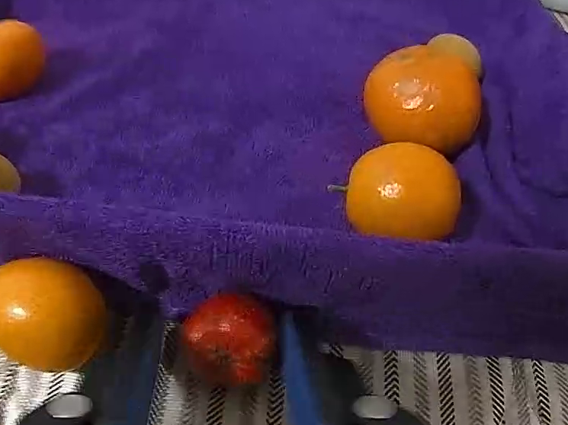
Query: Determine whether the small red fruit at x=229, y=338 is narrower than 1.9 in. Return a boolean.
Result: True
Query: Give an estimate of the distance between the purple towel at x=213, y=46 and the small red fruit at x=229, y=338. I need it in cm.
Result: 15.1 cm
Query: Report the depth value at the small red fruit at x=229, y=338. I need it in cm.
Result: 10.8 cm
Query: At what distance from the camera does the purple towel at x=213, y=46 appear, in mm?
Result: 216 mm
